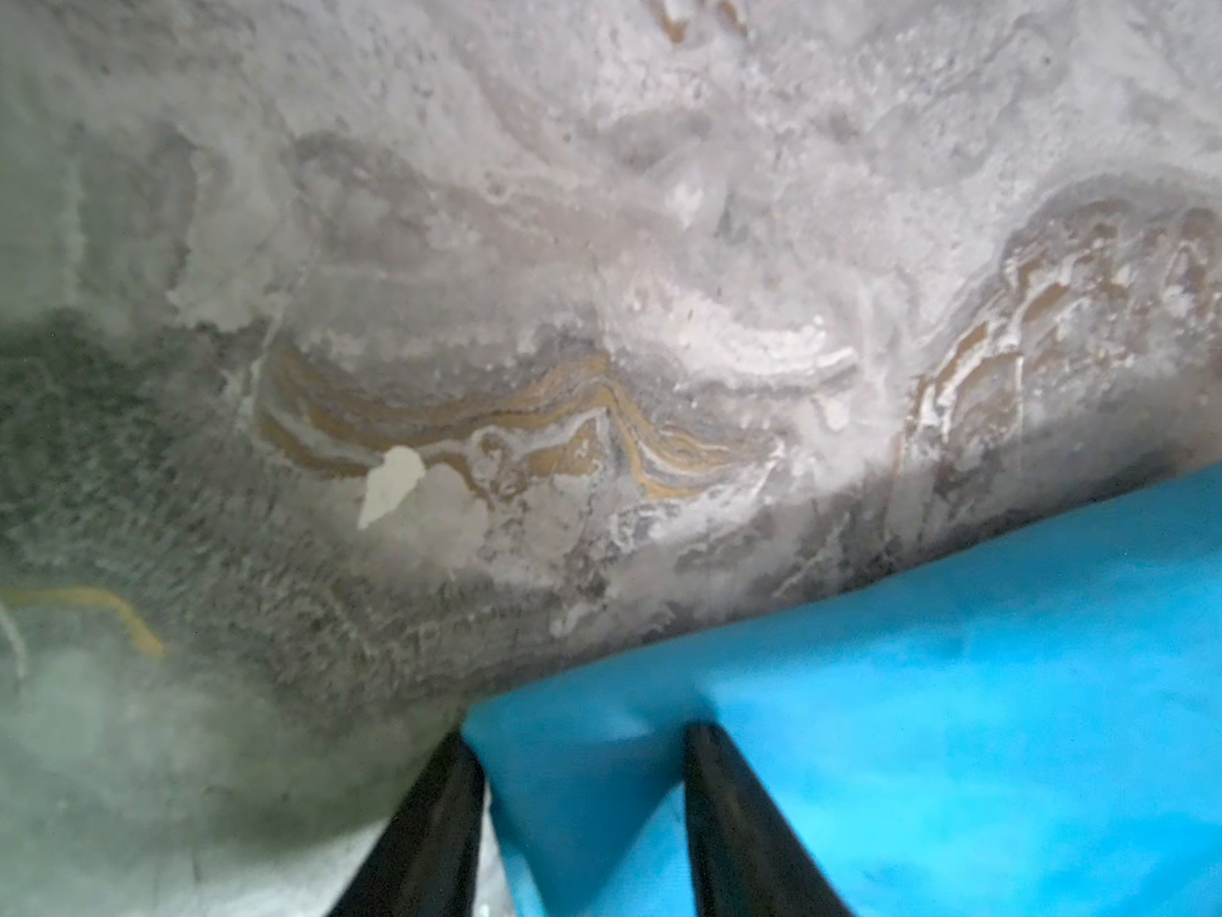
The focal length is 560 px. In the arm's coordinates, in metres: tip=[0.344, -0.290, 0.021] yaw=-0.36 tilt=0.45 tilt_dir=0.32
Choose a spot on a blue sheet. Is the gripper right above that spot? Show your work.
Blue sheet: at (1076, 721)
Going straight down, the gripper lands at: (584, 746)
Offset right in the picture: about 0.105 m
Offset up in the picture: about -0.013 m (measured in the arm's xy plane; from this camera angle, the point appears above the landing spot)
Picture right, in the arm's axes = (cos(yaw), sin(yaw)) = (cos(-0.36), sin(-0.36)) = (0.936, -0.352)
Picture up, in the arm's axes = (-sin(yaw), cos(yaw)) = (0.352, 0.936)
Move = offset right * picture right + offset up * picture up = 0.105 * (0.936, -0.352) + (-0.013) * (0.352, 0.936) = (0.094, -0.049) m
Goal = tip + move = (0.344, -0.290) + (0.094, -0.049) = (0.438, -0.339) m
Length of the move = sqrt(0.094^2 + (-0.049)^2) = 0.106 m
Lined up (within 0.02 m)? 0.106 >= 0.02, so no
